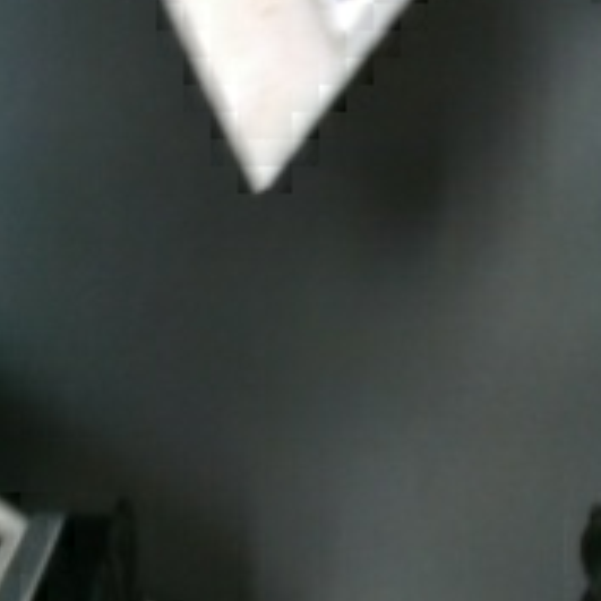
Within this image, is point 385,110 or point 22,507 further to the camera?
point 22,507

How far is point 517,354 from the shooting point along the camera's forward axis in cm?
13.1

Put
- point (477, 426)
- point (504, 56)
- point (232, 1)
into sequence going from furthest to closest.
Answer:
point (477, 426) > point (504, 56) > point (232, 1)

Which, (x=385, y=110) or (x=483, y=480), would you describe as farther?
(x=483, y=480)

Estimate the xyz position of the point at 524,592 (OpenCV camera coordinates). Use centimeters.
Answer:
(6.1, 4.5, 14.6)

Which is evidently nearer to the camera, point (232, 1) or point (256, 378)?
point (232, 1)

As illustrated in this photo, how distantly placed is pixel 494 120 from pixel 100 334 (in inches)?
3.73

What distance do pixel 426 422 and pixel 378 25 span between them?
0.224 feet

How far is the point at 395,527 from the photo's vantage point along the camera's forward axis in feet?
0.463

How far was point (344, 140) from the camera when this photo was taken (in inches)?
4.66

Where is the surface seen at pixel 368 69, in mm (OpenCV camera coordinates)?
(15, -28, 115)

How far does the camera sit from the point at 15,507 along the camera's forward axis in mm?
139

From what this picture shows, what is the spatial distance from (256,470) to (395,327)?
0.133 feet

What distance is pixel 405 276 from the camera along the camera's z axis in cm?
12.6

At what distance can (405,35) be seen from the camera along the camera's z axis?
0.114 meters

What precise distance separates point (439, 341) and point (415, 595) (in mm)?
43

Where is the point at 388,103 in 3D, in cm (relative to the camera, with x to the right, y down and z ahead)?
(1.9, -2.4, 11.7)

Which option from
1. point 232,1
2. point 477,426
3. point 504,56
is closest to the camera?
point 232,1

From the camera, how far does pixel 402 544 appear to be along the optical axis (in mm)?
142

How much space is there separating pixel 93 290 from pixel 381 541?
0.262 feet

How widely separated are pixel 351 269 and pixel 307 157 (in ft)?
0.060

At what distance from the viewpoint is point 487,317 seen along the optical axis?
128 millimetres

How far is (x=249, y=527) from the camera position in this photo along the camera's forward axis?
0.461ft
